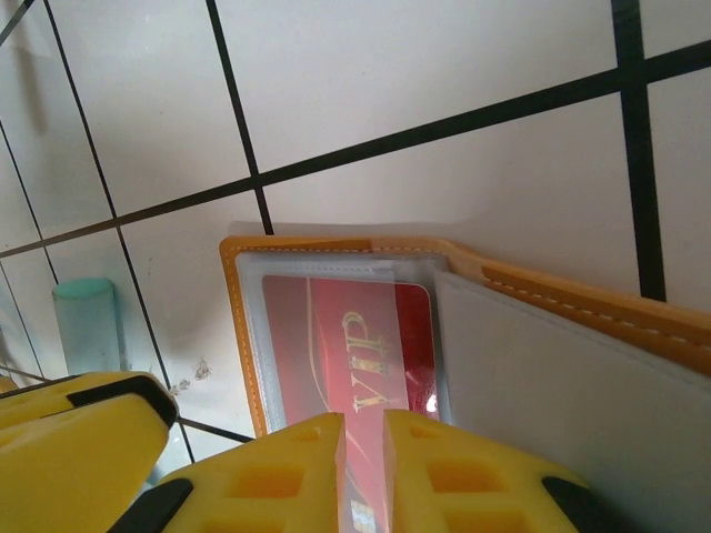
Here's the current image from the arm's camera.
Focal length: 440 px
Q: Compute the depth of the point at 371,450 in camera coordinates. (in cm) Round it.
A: 12cm
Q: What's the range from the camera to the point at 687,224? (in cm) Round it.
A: 8cm
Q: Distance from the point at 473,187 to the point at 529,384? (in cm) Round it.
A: 4cm
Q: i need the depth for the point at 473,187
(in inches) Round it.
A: 4in
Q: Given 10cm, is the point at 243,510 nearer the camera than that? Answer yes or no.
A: yes
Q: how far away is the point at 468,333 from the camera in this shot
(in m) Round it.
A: 0.09m
